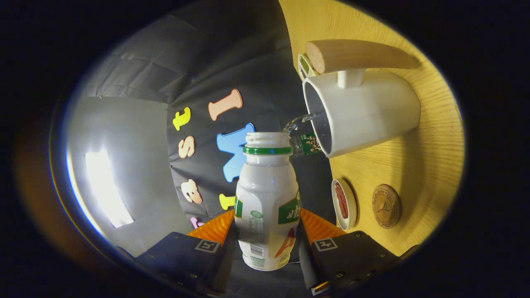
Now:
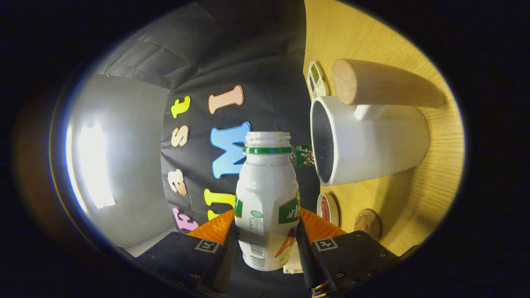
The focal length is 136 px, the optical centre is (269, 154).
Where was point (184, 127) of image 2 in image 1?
[189, 138]
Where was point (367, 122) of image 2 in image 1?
[351, 90]
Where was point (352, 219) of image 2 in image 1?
[368, 199]
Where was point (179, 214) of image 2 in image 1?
[198, 223]
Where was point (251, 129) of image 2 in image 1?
[255, 129]
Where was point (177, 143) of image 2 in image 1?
[185, 154]
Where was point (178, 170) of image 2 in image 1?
[190, 180]
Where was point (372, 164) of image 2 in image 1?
[368, 127]
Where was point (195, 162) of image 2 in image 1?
[205, 169]
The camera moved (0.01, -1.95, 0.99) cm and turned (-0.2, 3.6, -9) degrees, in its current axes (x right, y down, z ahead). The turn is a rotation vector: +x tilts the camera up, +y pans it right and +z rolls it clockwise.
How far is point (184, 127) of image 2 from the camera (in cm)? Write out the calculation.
Same point in image 1: (189, 138)
Lens distortion: too large to triangulate
Depth: about 98.0 cm
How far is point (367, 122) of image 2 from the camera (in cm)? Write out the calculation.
Same point in image 1: (351, 90)
Lens distortion: too large to triangulate
Depth: about 6.7 cm
